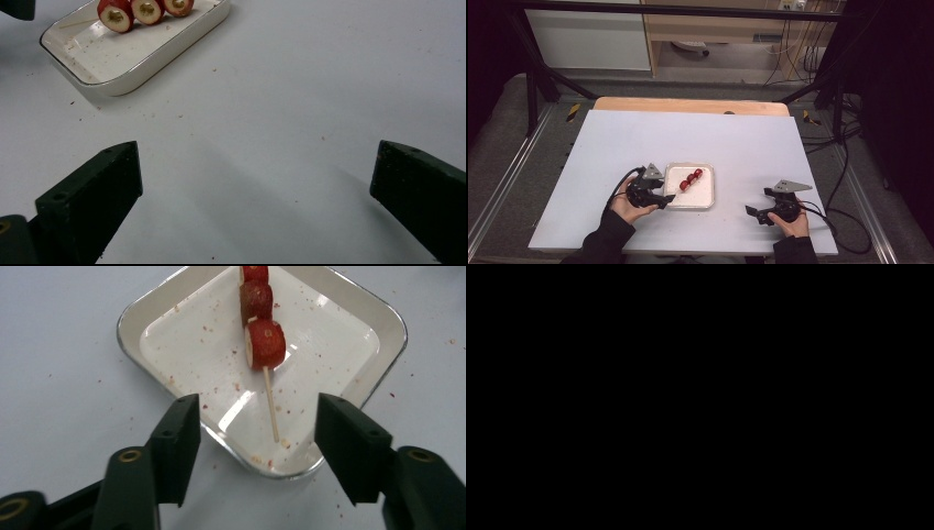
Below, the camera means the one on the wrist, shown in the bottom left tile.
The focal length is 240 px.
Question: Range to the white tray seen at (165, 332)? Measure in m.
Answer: Estimated at 0.167 metres.

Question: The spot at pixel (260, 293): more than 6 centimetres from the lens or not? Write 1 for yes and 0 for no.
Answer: 1

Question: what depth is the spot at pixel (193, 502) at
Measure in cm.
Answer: Maybe 12.8 centimetres.

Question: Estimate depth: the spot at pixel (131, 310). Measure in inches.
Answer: It's 6.0 inches away.

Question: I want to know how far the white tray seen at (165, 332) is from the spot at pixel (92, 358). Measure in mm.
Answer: I'd say 52 millimetres.

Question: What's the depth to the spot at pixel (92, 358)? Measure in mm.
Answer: Looks like 159 millimetres.

